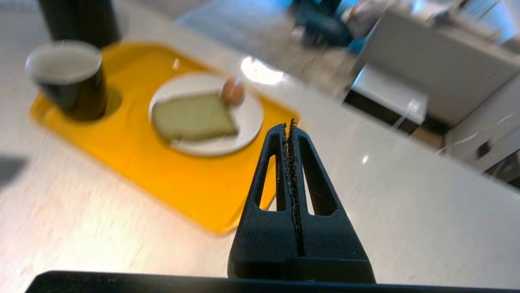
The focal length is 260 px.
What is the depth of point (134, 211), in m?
0.366
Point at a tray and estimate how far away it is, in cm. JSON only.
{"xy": [201, 184], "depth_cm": 41.2}
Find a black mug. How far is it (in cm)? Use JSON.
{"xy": [63, 68], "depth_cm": 41.2}
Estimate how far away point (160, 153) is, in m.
0.429
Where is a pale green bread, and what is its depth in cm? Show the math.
Pixel: (190, 118)
Opposite edges: (153, 125), (228, 112)
Size in pixels = sqrt((228 - 153)^2 + (125 - 112)^2) = 76 px
Real size ≈ 13.0 cm
Depth = focal length * real size / size in pixels = 260 * 13.0 / 76 = 44.5 cm
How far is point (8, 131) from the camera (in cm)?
39.6
